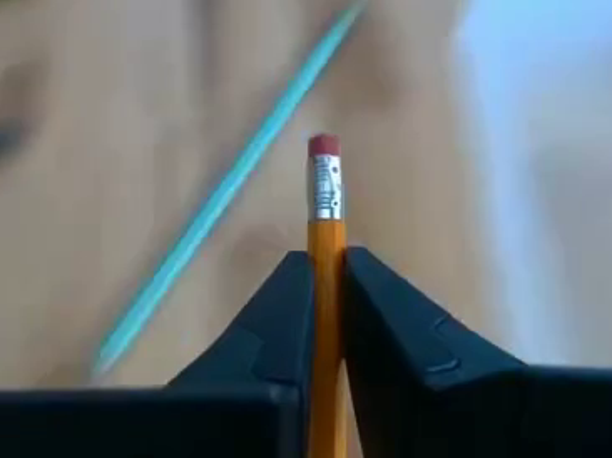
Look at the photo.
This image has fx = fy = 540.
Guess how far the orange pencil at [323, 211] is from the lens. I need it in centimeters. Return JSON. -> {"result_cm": 10.6}
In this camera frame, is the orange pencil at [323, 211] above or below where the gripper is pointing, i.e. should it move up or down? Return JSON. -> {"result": "up"}
